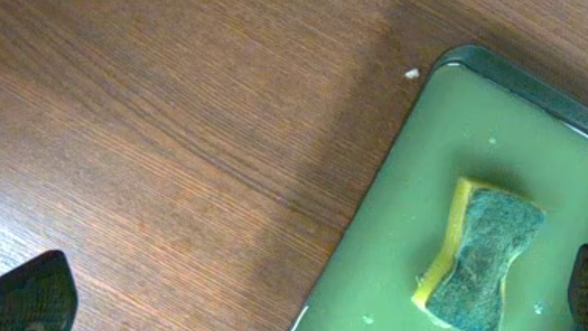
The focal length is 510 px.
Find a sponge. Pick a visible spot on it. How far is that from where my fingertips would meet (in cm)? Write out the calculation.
Where the fingertips would meet: pixel (321, 275), depth ≈ 9.5 cm
Sponge: pixel (497, 221), depth ≈ 32.5 cm
Ahead = object depth - fingertip depth = 32.5 - 9.5 = 23.0 cm
Right of the fingertips ≈ 11.1 cm
Down from the fingertips ≈ 4.7 cm
Straight-line distance = √(ahead² + right² + down²) = √(23.0² + 11.1² + 4.7²) = 26.0 cm
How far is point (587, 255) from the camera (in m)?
0.091
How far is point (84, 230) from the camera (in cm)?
34.4
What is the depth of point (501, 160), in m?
0.351
